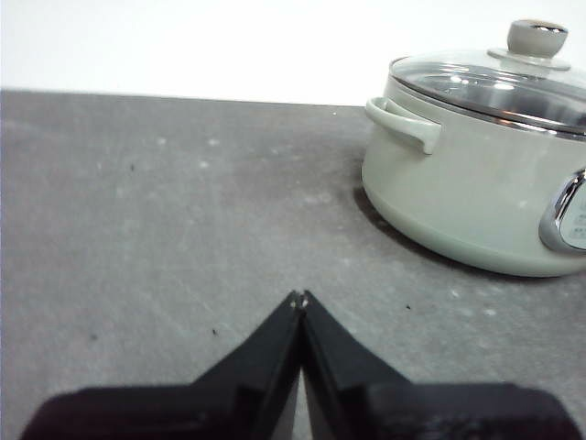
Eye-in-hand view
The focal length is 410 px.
Q: how far are the fingertips from the pot at pixel <476, 175>?
A) 51.6 cm
B) 23.4 cm
C) 34.7 cm
B
